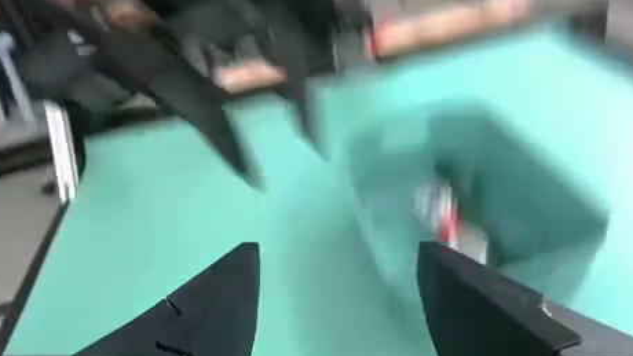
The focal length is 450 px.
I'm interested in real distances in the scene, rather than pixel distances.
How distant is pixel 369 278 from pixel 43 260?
34.6 cm

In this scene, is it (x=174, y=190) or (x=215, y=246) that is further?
(x=174, y=190)

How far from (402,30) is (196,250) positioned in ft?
1.60

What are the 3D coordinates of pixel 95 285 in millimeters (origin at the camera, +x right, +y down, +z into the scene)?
(-209, 102, 414)

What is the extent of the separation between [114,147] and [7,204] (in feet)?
6.71

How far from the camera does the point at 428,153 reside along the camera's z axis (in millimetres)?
419

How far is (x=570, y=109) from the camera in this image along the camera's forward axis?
476 mm

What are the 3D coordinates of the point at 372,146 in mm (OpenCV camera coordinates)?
(50, -28, 405)

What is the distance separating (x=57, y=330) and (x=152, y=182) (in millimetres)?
202

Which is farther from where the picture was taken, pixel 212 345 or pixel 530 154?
pixel 530 154

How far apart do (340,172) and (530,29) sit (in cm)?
38.1

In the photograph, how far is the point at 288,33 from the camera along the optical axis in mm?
192

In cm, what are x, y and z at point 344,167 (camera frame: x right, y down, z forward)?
(2.5, -1.0, 39.5)

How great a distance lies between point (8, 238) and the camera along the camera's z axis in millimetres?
1972

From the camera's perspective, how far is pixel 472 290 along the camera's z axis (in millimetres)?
80

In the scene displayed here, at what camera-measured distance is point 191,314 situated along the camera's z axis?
2.65 inches

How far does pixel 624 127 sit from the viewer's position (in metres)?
0.44

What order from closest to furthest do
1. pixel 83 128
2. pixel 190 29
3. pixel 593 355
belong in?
pixel 593 355, pixel 190 29, pixel 83 128

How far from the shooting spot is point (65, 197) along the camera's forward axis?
0.55m

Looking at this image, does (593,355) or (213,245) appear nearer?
(593,355)

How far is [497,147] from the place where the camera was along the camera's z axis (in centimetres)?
38.5

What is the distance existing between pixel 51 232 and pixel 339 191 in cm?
33.0

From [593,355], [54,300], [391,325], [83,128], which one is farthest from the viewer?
[83,128]
